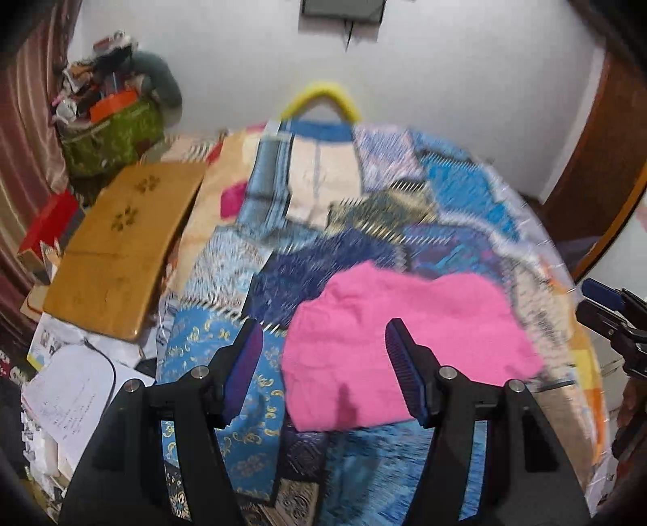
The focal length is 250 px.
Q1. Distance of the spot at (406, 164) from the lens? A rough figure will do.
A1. 23 in.

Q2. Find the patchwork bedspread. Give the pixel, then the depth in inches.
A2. (323, 194), 21 in

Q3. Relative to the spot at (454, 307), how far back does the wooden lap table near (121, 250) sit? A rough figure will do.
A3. 5 in.

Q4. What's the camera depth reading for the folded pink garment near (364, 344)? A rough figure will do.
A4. 9 in.

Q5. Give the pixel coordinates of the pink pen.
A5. Not visible.

